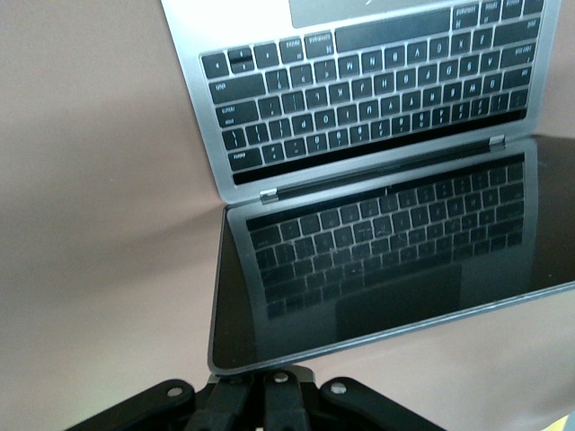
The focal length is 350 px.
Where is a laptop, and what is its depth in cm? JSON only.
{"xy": [366, 126], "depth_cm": 29.7}
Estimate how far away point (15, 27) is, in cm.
22.1
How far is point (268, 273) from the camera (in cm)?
19.5
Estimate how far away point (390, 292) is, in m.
0.162
